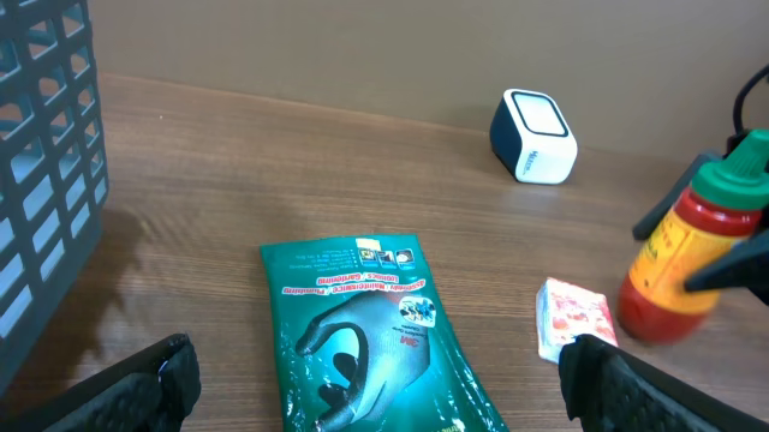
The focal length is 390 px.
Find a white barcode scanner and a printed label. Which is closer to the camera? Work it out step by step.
White barcode scanner: at (532, 138), depth ≈ 50.6 cm
Printed label: at (681, 247), depth ≈ 28.3 cm
Depths: 28.3 < 50.6
Answer: printed label
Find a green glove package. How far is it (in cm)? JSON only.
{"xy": [375, 373], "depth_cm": 24.4}
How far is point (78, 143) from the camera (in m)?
0.235
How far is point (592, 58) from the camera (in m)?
0.591
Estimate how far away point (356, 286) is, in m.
0.300
